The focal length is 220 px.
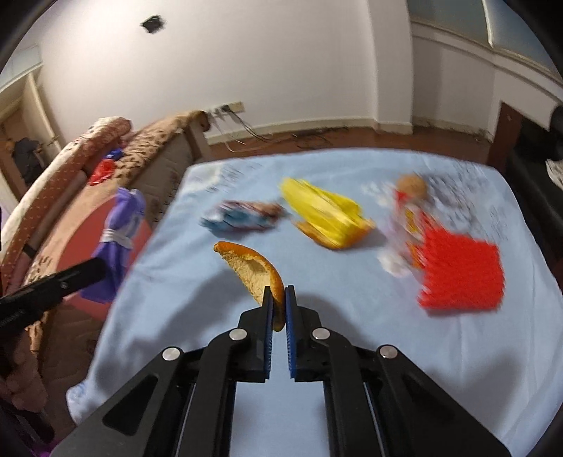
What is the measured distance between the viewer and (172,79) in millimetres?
1202

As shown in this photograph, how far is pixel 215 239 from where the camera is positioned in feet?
0.77

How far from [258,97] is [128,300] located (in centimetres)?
160.3

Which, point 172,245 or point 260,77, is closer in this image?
point 172,245

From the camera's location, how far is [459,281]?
0.12 metres

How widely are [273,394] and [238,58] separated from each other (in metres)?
1.71

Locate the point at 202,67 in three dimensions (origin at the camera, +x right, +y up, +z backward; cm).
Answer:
(-57.7, 126.3, -115.1)

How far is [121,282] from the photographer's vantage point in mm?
136

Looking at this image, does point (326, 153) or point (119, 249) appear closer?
point (119, 249)

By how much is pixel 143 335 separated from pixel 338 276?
0.20 m

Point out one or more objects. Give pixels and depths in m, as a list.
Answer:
- red spiky-edged square [461, 274]: 0.120 m
- crumpled yellow bag [327, 218]: 0.188 m

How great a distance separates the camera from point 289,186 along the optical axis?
22.6cm

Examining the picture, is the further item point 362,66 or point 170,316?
point 362,66

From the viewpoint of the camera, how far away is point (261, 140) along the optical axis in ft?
4.98

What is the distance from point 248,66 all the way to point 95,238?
58.30 inches

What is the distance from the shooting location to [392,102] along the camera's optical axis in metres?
1.14

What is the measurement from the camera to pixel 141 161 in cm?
53.4

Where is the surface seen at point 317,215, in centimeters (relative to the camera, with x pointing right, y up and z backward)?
(3.4, 2.1, -19.6)
